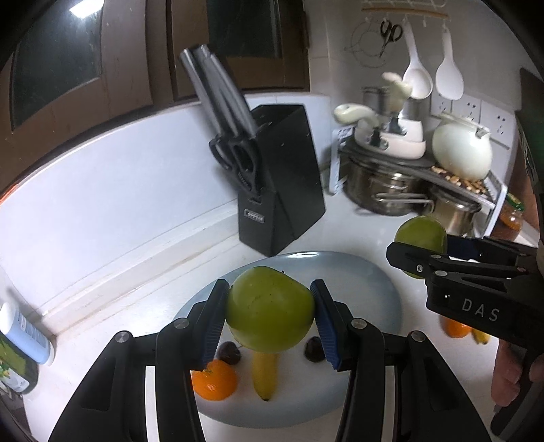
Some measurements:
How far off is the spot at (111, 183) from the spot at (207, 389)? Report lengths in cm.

27.8

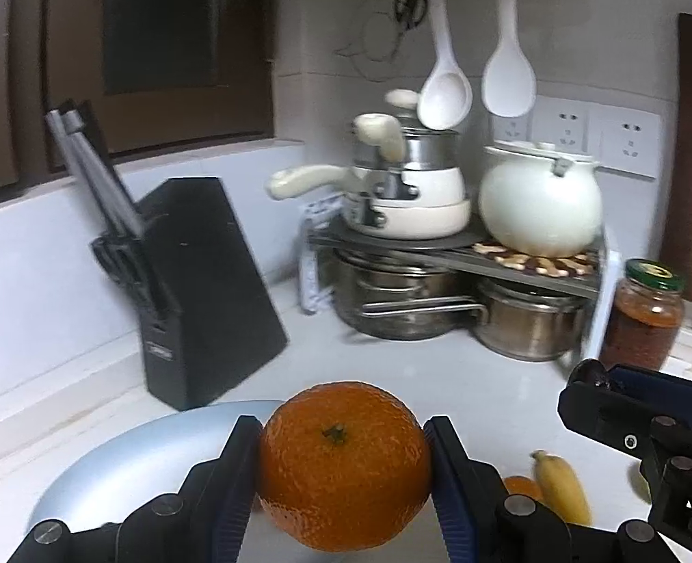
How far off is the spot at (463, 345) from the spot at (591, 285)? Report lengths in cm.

19.1

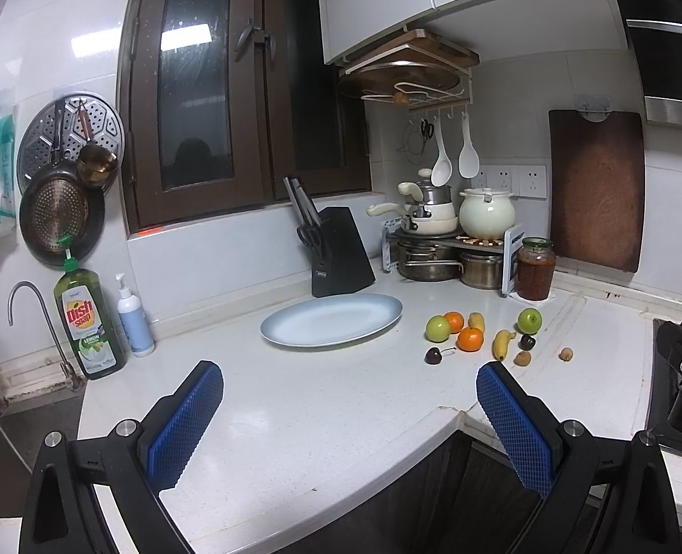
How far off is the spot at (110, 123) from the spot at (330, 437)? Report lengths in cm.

71.5

